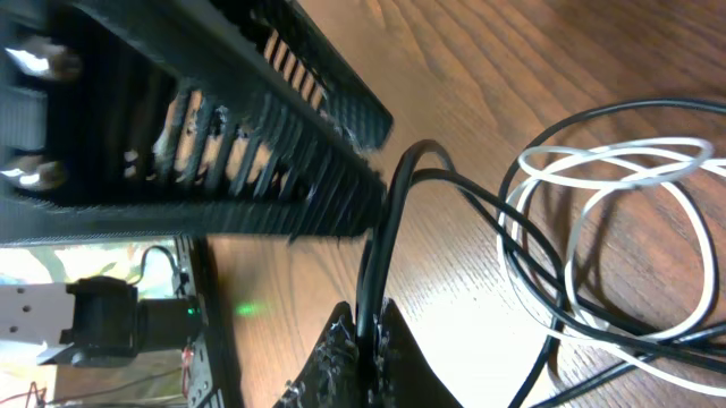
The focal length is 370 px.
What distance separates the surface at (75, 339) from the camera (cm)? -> ~36.4 centimetres.
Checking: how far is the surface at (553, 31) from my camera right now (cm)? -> ~22.2 centimetres.
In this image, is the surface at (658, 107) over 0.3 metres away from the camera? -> No.
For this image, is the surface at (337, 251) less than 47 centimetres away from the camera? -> Yes.
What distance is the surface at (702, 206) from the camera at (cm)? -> ~16.1 centimetres.
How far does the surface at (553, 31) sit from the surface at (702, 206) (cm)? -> ~12.7 centimetres.
